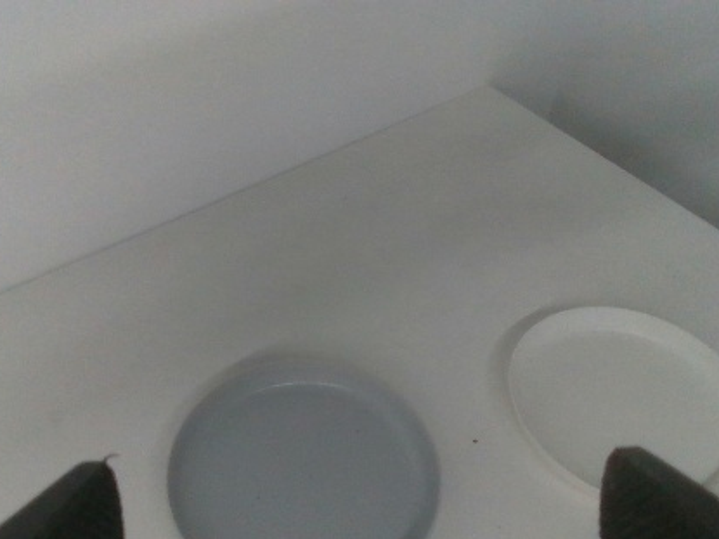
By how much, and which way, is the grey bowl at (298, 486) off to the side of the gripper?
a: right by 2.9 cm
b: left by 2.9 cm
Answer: b: left by 2.9 cm
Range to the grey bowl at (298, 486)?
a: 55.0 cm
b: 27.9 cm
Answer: a: 55.0 cm
